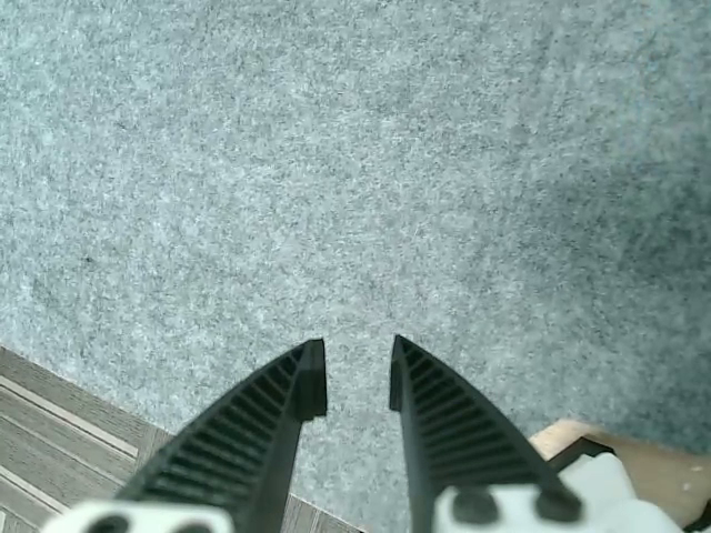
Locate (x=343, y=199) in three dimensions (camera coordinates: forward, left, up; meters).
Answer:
(0.244, 0.005, 0.033)

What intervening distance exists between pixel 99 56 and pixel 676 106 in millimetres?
294

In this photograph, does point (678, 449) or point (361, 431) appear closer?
point (678, 449)

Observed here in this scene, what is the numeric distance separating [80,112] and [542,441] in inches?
11.97

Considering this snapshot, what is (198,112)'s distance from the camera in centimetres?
27.0

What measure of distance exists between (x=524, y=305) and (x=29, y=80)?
1.044ft

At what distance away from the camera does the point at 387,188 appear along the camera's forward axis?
9.30 inches

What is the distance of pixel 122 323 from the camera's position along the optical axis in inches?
11.51

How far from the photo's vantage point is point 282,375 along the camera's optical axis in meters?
0.11

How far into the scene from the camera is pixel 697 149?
0.19 m

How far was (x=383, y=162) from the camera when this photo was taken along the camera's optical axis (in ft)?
0.78

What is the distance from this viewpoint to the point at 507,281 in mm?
219

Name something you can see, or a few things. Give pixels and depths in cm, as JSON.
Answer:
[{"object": "wooden floor strip", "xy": [67, 422], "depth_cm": 121.5}]

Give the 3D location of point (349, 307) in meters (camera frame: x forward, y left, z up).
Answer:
(0.246, 0.002, -0.019)

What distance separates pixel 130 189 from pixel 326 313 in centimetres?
13.7

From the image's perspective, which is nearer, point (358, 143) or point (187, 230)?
point (358, 143)

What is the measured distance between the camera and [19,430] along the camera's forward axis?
127.5cm

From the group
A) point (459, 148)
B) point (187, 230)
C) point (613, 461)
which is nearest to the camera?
point (613, 461)
